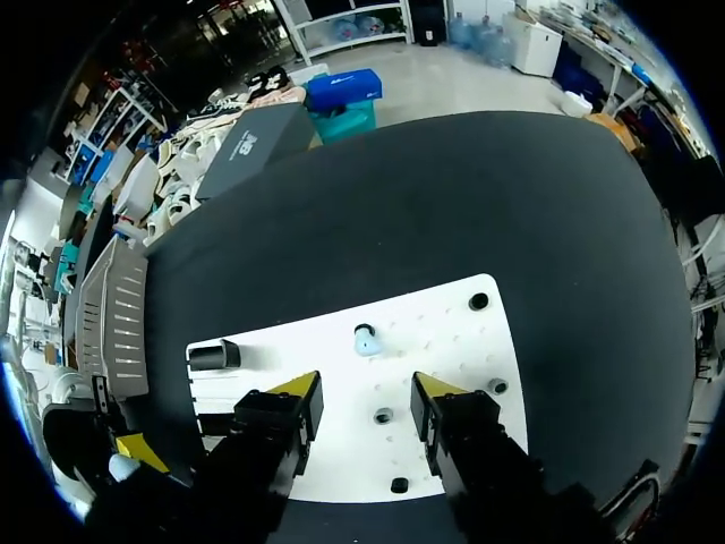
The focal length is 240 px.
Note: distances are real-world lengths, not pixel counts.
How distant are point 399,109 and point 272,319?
160.5 cm

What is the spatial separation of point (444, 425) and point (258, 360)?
0.159 metres

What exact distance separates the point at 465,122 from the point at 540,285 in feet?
0.633

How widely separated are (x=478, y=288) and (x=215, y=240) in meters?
0.271

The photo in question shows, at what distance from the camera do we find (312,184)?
22.2cm

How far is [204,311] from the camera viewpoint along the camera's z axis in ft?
0.697

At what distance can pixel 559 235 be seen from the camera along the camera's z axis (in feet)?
0.522

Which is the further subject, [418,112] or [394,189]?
[418,112]

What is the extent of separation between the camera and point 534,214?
16.9cm

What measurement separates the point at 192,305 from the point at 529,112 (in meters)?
0.486

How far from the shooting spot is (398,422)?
14.5cm

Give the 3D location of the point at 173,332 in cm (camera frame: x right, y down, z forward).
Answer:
(-23.7, 5.9, 21.8)

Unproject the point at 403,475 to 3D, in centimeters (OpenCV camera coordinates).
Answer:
(2.6, 13.9, 13.2)

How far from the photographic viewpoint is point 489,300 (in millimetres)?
154

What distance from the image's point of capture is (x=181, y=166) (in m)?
0.529

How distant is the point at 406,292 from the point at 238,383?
0.536 ft

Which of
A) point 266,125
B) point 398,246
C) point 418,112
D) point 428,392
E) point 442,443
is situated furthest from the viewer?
point 418,112

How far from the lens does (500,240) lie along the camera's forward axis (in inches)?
6.68

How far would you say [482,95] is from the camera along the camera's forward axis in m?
1.180

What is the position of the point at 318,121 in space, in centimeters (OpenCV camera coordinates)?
(-22.2, -74.6, 89.5)

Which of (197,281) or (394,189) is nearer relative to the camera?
(394,189)

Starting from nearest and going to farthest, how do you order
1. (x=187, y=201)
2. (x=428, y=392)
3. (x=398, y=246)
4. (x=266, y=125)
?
(x=428, y=392)
(x=398, y=246)
(x=266, y=125)
(x=187, y=201)

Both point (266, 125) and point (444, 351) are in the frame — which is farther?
point (266, 125)
